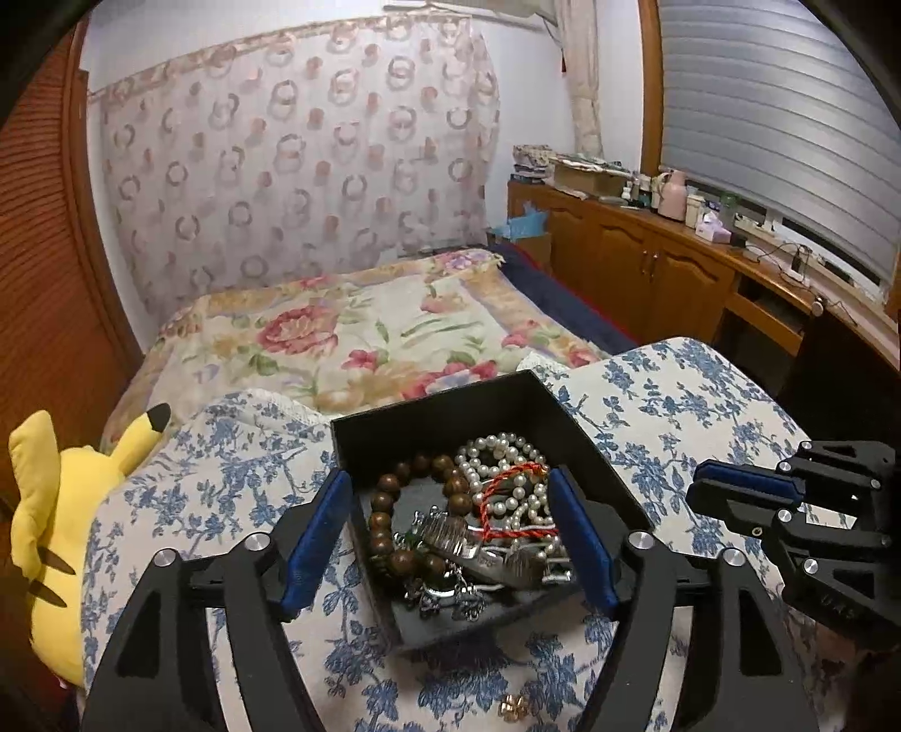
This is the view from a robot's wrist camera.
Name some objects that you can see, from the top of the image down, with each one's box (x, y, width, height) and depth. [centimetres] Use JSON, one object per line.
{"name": "cardboard box", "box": [554, 163, 74, 34], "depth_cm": 136.9}
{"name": "pink thermos bottle", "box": [658, 170, 29, 51], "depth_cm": 118.3}
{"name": "blue plastic bag", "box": [492, 203, 56, 39], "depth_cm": 170.3}
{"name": "cardboard box", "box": [511, 234, 41, 40], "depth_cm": 175.1}
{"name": "floral bedspread", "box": [103, 249, 503, 199], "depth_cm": 87.6}
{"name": "floral bedspread", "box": [82, 338, 763, 394], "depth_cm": 26.5}
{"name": "black open box", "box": [332, 371, 320, 280], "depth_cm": 19.9}
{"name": "white pearl necklace", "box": [455, 432, 99, 98], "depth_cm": 22.5}
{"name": "brown wooden bead bracelet", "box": [368, 453, 107, 126], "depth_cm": 14.9}
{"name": "red braided cord", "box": [480, 462, 78, 80], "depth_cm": 17.2}
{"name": "silver hair comb", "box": [417, 512, 127, 78], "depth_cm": 16.3}

